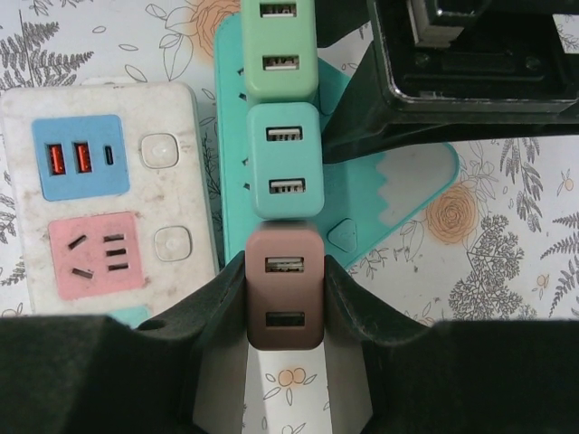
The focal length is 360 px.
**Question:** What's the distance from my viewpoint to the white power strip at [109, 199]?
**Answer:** I'd say 6 in.

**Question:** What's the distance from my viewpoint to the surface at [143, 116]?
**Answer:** I'd say 6 in.

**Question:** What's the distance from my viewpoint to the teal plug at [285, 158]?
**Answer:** I'd say 5 in.

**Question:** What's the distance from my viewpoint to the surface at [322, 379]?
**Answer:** I'd say 8 in.

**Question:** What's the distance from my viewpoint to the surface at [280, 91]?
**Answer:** I'd say 5 in.

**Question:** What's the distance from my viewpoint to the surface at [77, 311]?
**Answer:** I'd say 6 in.

